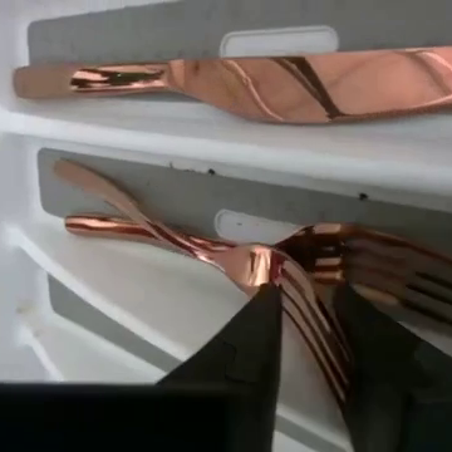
### How far away is the knife at (301, 77) from the hand's fingertips? Tell me briefly.
About 6.3 centimeters.

### Tell the distance of the fingers tips to the fork at (290, 271). Tell me briefly.
Looks like 1.5 centimeters.

